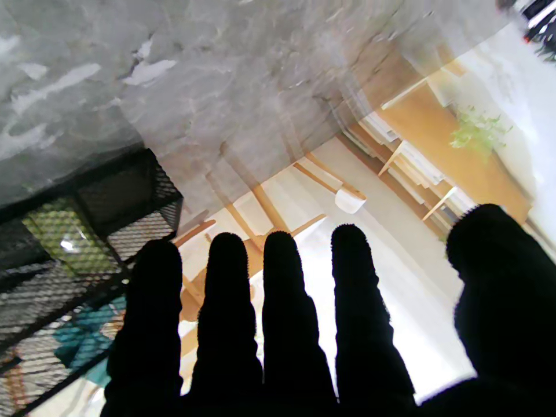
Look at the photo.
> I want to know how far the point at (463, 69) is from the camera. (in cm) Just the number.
69.3
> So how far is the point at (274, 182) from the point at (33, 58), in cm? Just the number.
44.0
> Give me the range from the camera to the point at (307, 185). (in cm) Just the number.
55.4
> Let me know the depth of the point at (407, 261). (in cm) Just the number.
50.0
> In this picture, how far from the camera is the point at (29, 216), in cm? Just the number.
19.0
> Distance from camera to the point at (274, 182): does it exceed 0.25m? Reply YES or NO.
YES
